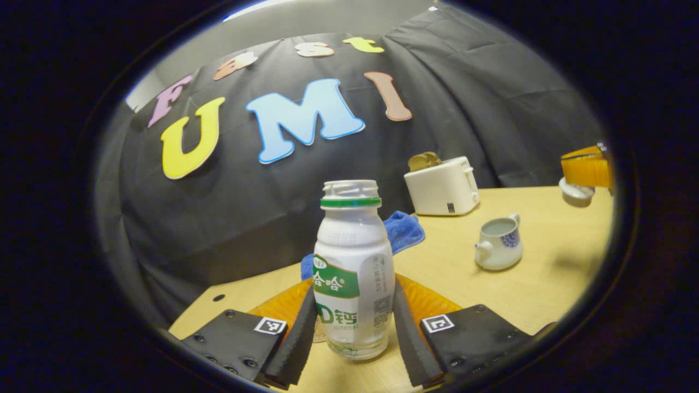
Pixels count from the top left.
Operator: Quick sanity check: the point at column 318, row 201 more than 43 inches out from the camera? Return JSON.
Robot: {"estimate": false}
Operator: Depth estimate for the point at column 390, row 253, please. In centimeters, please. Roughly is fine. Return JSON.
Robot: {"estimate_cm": 11}
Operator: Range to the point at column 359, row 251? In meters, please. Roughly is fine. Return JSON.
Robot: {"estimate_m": 0.10}
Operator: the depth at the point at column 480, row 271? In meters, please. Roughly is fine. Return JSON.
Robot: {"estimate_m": 0.21}
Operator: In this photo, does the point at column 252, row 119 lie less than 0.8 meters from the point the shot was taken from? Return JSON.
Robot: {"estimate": true}
